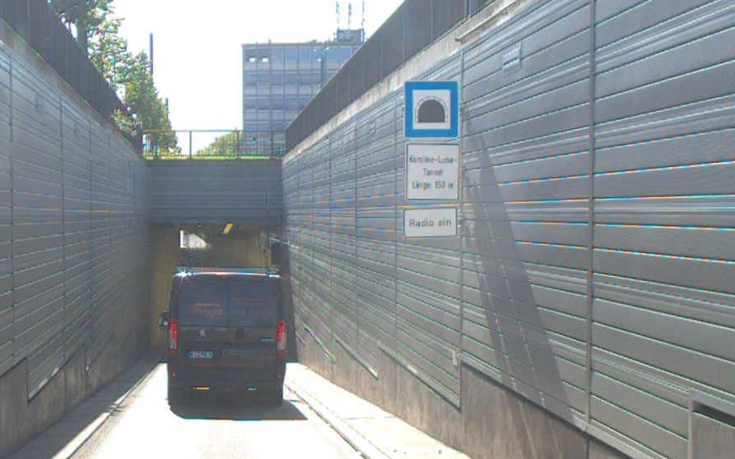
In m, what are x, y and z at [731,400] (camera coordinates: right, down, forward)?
(1.98, 0.90, 7.50)

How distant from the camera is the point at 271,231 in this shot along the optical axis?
185 feet

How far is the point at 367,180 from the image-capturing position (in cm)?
2309

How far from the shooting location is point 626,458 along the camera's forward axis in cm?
919

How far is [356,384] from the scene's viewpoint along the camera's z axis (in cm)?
2516

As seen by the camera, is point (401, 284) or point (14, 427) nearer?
point (14, 427)

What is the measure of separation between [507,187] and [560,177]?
5.57 ft

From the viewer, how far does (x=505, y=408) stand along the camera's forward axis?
1277 cm

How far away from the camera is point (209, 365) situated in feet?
71.2

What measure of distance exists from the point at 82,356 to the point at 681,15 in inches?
594

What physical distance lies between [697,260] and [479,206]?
6.25 meters

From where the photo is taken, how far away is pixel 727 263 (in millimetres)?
7525

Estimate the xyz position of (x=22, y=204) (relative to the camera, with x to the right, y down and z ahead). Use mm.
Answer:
(-3813, -268, 14559)

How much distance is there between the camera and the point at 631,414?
29.9 ft

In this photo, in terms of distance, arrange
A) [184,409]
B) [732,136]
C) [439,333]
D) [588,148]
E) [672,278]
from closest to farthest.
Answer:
[732,136]
[672,278]
[588,148]
[439,333]
[184,409]

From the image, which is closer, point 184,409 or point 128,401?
point 184,409

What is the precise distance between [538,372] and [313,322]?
24.1 m

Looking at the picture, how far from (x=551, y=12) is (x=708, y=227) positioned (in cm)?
376

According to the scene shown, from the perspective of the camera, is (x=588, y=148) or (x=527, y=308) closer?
(x=588, y=148)

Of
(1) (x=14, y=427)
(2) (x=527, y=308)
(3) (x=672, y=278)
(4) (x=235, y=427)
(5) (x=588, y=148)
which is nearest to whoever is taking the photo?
(3) (x=672, y=278)

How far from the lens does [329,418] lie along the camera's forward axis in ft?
66.0

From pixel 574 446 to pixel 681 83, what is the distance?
131 inches

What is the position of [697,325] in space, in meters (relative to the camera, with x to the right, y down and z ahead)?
(1.88, 0.53, 7.89)
